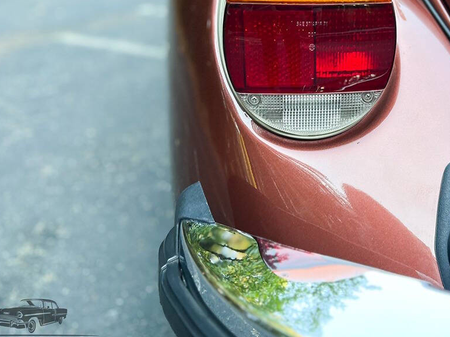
<question>In the real world, how long is the red brake light lens near (x=309, y=48)? Round it.</question>
<answer>17 cm</answer>
